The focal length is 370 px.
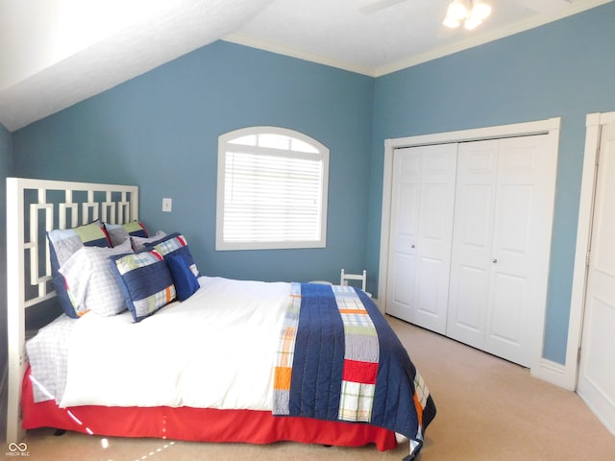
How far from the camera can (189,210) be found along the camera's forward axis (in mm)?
3301

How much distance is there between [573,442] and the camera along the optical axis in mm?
2137

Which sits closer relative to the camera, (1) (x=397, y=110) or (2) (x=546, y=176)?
(2) (x=546, y=176)

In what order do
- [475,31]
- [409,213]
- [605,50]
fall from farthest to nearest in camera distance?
[409,213], [475,31], [605,50]

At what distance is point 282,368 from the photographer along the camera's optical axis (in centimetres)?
183

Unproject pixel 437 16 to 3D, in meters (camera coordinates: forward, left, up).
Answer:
(2.90, -1.01, 1.66)

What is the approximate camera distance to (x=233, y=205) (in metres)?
3.54

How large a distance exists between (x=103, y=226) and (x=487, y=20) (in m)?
3.26

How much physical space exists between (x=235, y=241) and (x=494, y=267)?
2342mm

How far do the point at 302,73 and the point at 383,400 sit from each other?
3.12m

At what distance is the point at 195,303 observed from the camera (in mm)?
2283

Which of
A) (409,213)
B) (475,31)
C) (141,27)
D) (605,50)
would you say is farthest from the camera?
(409,213)

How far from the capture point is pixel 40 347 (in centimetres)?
187

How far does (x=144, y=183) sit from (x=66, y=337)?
1.53 metres

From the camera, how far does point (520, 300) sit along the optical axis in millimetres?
3090

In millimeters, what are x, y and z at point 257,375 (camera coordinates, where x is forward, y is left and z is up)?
(1830, 246, -706)

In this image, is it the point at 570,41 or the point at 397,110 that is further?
the point at 397,110

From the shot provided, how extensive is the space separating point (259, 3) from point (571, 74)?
2.29 metres

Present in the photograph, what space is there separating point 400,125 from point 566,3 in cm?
191

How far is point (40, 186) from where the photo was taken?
75.7 inches

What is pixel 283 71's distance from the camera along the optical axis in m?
3.65

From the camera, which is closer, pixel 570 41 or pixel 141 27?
pixel 141 27

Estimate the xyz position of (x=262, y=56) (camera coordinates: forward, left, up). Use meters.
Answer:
(3.52, 0.42, 1.64)
